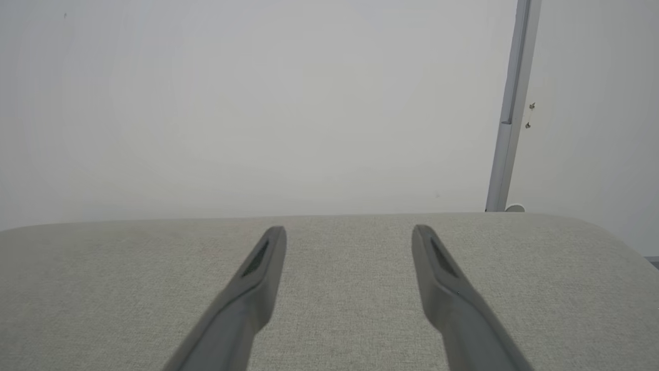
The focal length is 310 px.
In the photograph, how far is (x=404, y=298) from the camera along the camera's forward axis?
0.319 metres

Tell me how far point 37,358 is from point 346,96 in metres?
0.528

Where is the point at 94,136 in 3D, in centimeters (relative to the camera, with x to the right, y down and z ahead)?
(-47.8, -10.0, 63.2)

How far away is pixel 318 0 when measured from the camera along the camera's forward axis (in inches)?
19.83

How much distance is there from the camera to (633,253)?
1.187ft

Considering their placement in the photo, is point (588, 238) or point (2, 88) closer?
point (588, 238)

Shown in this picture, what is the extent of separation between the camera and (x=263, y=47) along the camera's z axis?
0.540 metres

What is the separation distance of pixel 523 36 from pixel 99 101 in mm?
820

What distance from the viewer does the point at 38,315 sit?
34.3 cm

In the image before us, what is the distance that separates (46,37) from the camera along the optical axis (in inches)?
21.83

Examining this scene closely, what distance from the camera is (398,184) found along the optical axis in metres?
0.629

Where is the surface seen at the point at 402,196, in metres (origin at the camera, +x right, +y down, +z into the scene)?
(0.152, 0.024, 0.640)

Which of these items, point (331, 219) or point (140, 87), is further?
point (140, 87)

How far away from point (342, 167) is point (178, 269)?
0.345 metres

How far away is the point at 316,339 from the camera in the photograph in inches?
11.30

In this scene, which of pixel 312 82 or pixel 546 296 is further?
pixel 312 82

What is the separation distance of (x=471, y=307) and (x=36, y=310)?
475 millimetres
